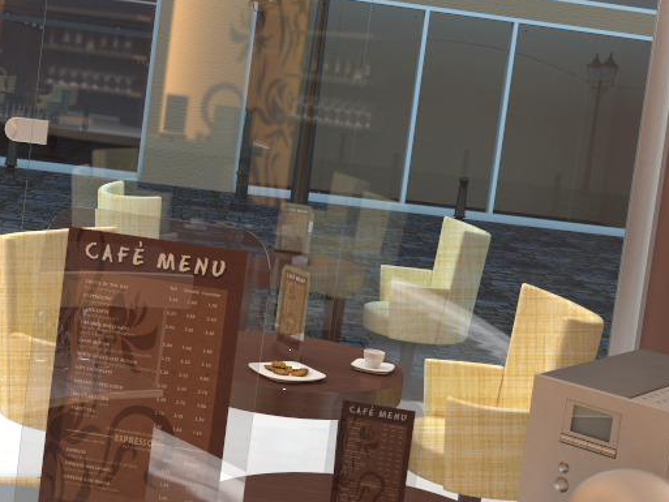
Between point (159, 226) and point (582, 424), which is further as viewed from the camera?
point (159, 226)

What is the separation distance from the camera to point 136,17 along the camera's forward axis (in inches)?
227

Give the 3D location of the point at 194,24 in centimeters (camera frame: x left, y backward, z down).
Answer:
(71, -582, -116)

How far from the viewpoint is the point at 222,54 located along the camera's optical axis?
5863 mm

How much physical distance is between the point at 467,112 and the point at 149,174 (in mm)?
1694

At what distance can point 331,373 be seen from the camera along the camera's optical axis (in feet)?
13.8

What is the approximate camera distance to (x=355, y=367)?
4283mm

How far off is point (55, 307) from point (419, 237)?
4.91 m

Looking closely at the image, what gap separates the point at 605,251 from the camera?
6.29m

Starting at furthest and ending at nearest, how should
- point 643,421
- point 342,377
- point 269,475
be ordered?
1. point 342,377
2. point 269,475
3. point 643,421

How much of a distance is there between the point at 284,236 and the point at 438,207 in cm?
83

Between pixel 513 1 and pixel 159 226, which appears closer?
pixel 159 226

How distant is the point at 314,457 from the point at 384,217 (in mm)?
1357

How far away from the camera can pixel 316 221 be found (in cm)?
606

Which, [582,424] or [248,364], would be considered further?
[248,364]

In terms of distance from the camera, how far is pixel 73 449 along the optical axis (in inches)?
51.5

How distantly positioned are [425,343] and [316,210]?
0.93 m

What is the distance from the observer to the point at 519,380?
464 cm

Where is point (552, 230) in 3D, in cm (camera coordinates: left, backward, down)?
(-117, -623, -11)

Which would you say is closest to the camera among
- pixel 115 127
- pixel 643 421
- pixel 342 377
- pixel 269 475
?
pixel 643 421

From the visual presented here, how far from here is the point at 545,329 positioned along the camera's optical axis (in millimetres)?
4588

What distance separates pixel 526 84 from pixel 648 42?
71 centimetres

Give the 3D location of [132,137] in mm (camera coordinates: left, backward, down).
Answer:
(1032, -5866, -579)
